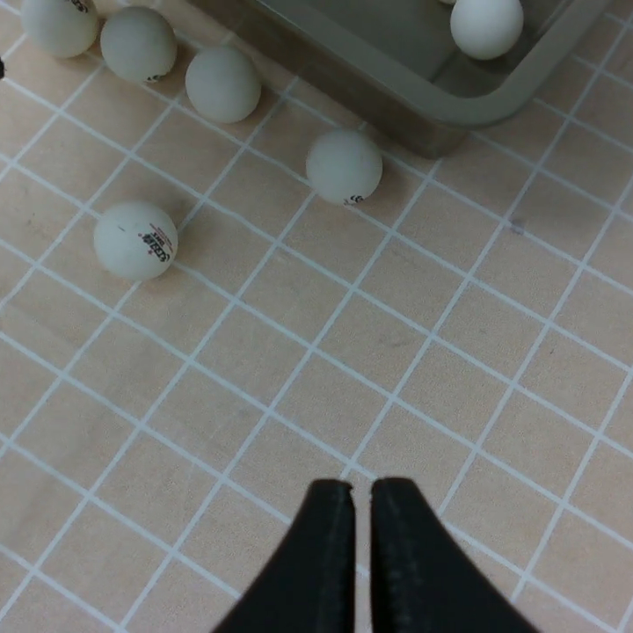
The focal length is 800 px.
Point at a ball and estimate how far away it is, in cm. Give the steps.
Pixel: (134, 229)
Endpoints: (94, 241), (177, 241)
Apparent span = 177 − 94 = 83 px
True span ≈ 3.9 cm
Distance from the camera = focal length × true span ÷ apparent span = 800 × 3.9 ÷ 83 = 37.6 cm
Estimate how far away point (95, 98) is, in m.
0.447
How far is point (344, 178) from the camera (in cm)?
40.7
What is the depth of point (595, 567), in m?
0.375
